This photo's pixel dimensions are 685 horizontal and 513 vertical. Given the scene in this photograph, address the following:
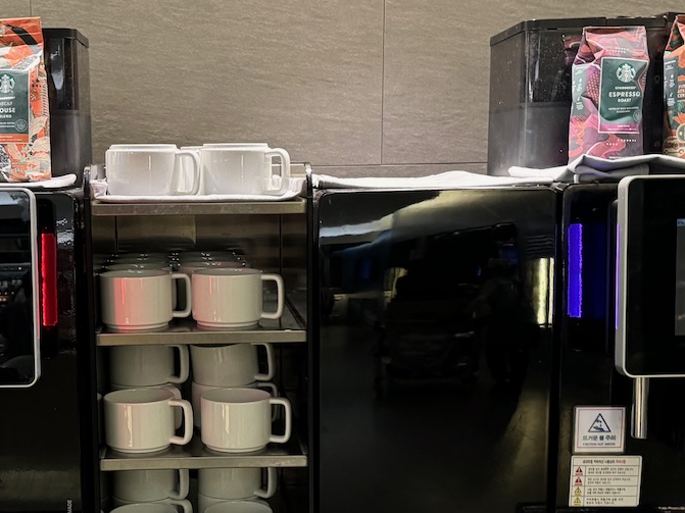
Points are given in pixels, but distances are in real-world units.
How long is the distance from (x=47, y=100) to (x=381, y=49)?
727mm

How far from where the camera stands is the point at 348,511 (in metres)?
1.31

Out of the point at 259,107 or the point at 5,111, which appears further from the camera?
the point at 259,107

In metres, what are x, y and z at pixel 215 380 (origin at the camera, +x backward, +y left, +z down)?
(-1.36, 0.18, 0.18)

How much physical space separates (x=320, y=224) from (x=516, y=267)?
0.84 feet

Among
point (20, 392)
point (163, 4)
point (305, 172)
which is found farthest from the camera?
point (163, 4)

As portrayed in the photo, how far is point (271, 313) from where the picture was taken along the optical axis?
4.38 ft

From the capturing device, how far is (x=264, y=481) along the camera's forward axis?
145cm

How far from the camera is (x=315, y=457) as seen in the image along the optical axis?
129 cm

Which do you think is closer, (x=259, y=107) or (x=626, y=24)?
(x=626, y=24)

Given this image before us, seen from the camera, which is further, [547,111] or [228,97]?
[228,97]

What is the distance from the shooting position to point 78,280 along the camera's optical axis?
1.23 meters

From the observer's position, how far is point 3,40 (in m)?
1.32

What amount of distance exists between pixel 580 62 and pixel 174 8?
0.74m

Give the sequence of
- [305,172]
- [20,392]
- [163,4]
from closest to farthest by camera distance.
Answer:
1. [20,392]
2. [305,172]
3. [163,4]

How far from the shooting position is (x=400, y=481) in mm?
1309

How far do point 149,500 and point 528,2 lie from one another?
3.72ft

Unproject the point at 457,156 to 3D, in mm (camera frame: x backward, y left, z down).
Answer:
(-1889, -211, -185)

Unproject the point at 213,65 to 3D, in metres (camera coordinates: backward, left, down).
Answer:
(-1.81, 0.24, -0.35)

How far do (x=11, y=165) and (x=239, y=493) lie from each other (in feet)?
1.90

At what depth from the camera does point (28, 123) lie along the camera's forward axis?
1.30m

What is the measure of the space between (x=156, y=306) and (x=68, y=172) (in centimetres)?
25

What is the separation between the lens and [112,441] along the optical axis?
4.24 feet
